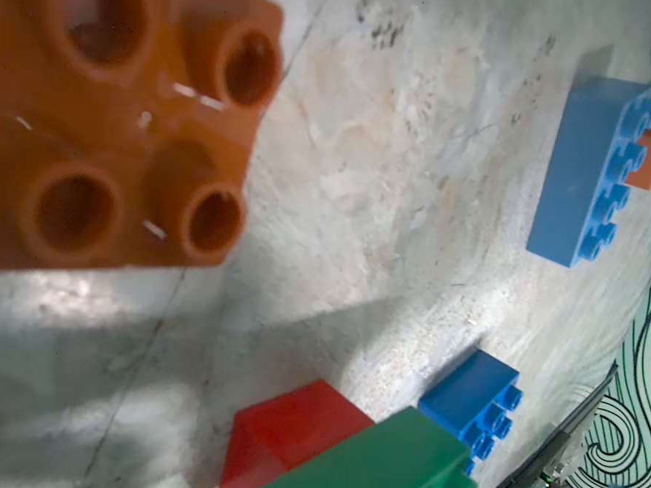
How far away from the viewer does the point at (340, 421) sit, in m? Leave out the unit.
0.125
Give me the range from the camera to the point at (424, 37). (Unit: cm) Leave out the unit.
11.6
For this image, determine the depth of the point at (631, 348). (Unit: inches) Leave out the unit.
27.0
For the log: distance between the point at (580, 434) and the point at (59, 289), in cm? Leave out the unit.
72.6
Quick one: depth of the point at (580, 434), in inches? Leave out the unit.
25.9
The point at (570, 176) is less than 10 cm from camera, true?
No.
